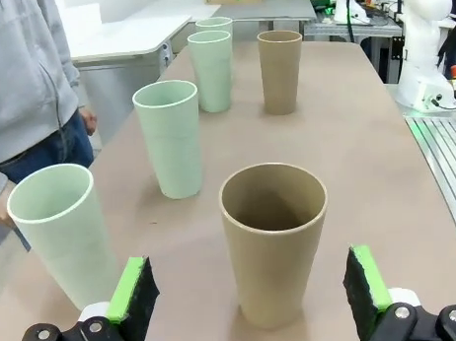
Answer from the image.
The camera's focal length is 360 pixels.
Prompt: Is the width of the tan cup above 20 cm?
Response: No.

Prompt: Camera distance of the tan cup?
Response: Around 25 cm.

